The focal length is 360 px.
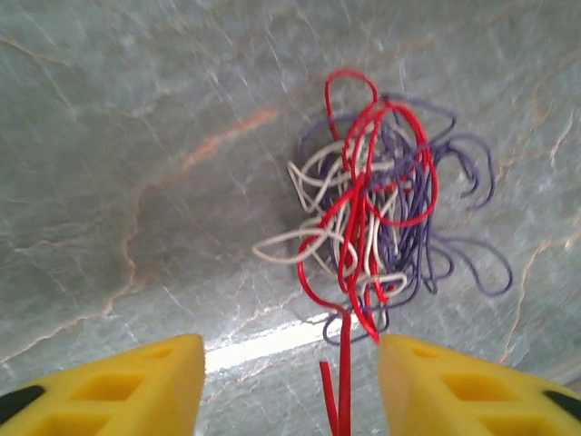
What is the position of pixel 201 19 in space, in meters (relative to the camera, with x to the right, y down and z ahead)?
(-0.039, -0.093, 0.166)

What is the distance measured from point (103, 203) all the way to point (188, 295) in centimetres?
5.5

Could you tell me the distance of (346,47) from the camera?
0.191 m

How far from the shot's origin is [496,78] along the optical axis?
22.5 centimetres

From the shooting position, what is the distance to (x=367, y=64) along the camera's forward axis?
0.639ft

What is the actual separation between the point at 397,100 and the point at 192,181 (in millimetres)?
123

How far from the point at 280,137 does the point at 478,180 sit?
0.428 ft

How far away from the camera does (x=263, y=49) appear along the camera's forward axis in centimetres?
17.6

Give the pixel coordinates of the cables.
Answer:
(372, 228)

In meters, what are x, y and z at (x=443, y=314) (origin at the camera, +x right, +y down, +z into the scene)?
(0.094, 0.057, 0.213)

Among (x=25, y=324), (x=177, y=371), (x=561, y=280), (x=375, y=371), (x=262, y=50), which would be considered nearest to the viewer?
(x=177, y=371)

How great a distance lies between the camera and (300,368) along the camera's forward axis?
0.184 metres

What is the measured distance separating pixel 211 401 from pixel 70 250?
95 millimetres

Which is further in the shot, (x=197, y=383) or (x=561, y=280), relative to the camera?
(x=561, y=280)

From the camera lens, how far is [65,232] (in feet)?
0.490

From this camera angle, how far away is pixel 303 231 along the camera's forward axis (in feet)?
0.566

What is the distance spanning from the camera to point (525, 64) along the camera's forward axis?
23.3cm

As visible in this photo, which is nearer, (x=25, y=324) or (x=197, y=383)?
(x=197, y=383)
